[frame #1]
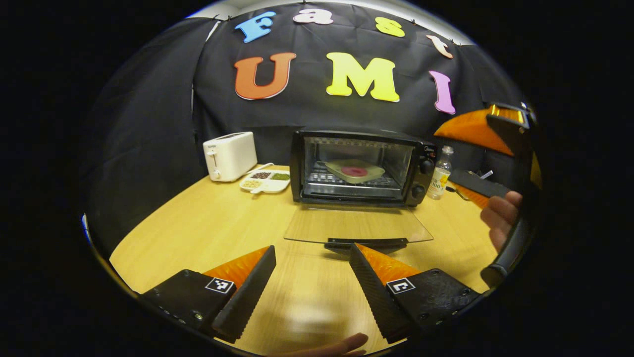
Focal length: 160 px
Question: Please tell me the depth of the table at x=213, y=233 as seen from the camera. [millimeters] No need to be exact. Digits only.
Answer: 273

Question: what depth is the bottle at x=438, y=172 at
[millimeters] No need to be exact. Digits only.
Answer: 371

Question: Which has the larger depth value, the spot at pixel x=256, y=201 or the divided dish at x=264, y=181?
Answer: divided dish at x=264, y=181

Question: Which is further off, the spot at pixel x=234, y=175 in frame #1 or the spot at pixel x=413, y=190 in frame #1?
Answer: spot at pixel x=234, y=175 in frame #1

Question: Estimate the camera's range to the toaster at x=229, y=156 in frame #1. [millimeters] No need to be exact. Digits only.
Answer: 448

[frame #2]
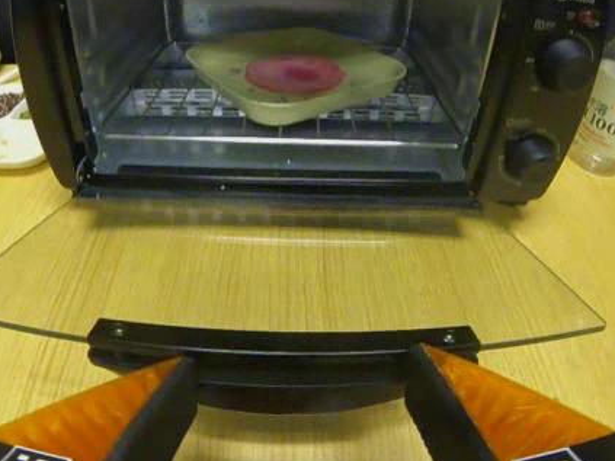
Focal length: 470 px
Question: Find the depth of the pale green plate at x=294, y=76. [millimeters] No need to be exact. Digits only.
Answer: 349

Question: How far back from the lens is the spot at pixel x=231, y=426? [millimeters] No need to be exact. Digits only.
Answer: 207

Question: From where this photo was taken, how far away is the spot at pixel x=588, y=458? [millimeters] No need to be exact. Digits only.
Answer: 72

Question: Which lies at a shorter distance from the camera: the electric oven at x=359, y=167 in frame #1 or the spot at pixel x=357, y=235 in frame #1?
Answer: spot at pixel x=357, y=235 in frame #1

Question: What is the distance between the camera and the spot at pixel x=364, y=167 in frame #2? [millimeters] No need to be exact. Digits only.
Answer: 307

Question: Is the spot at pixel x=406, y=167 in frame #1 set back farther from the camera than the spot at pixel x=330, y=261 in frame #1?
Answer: Yes

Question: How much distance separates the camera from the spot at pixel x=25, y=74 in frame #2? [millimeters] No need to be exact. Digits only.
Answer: 222

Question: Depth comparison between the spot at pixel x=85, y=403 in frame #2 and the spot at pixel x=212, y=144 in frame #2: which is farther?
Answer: spot at pixel x=212, y=144 in frame #2

